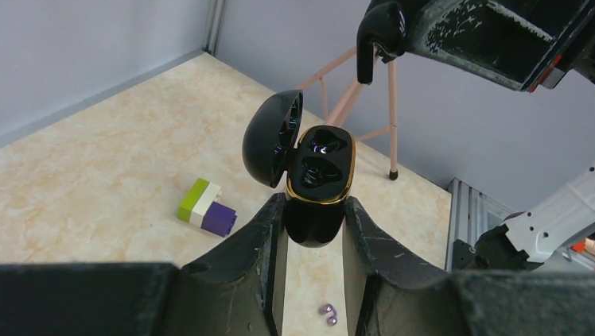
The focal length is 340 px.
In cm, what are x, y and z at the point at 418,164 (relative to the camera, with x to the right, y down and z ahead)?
(31.6, -1.0, 88.0)

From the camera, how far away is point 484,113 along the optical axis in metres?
0.745

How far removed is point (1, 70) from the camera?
0.491 m

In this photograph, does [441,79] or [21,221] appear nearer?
[21,221]

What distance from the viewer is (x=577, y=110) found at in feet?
2.186

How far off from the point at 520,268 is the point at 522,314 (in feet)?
1.917

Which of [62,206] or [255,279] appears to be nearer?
[255,279]

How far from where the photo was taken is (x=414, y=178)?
2.634 feet

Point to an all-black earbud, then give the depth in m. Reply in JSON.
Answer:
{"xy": [376, 35], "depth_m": 0.113}

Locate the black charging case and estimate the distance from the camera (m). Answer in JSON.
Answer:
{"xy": [314, 188], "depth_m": 0.116}

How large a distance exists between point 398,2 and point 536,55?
7.6cm

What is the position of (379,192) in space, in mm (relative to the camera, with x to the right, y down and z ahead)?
(173, 52, 724)

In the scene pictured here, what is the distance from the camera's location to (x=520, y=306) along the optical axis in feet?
0.102

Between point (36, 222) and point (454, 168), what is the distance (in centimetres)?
83.3

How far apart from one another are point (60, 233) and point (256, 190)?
287 mm

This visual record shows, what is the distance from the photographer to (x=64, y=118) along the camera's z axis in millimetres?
590

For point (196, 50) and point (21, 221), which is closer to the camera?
point (21, 221)

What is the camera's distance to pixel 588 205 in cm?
43.1

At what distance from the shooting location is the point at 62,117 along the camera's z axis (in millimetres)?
593
